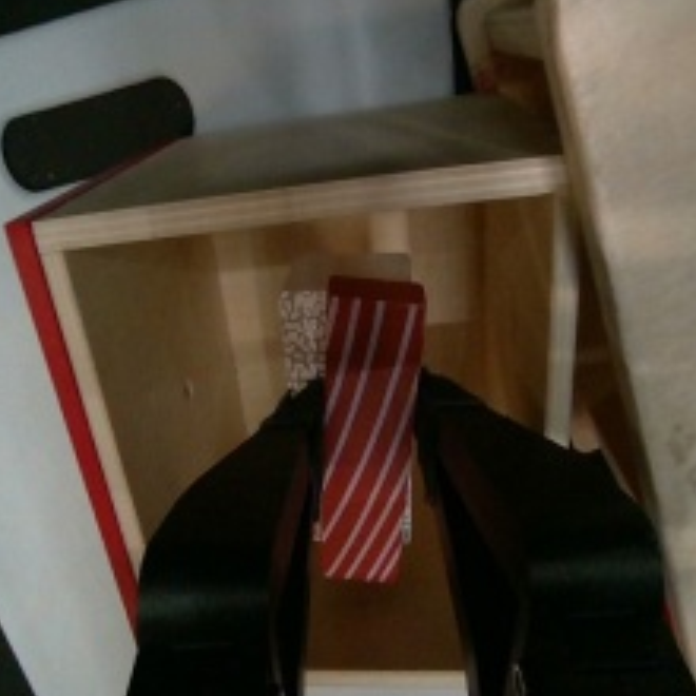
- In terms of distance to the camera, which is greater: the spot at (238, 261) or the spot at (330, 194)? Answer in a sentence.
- The spot at (238, 261) is the more distant one.
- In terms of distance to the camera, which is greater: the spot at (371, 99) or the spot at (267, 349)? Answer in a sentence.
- The spot at (267, 349) is the more distant one.
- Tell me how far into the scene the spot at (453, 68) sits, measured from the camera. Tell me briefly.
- Roughly 174 mm from the viewpoint.
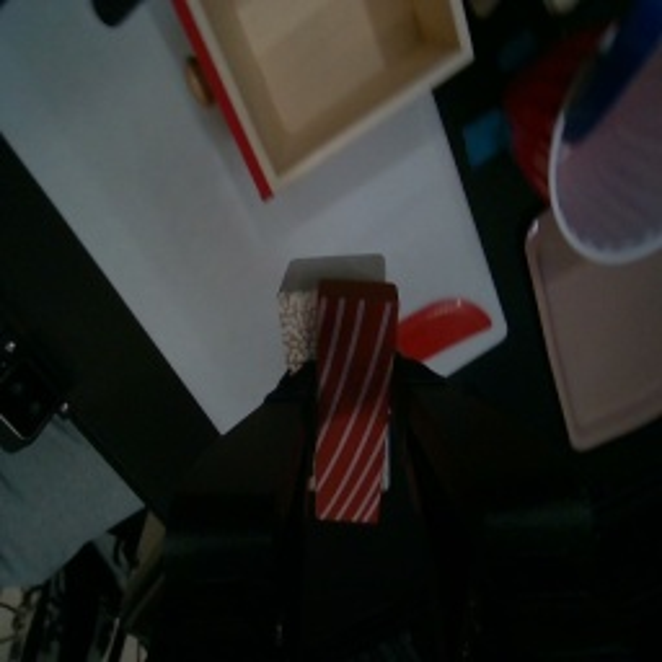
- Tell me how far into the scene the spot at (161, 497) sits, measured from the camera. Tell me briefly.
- Roughly 382 mm from the viewpoint.
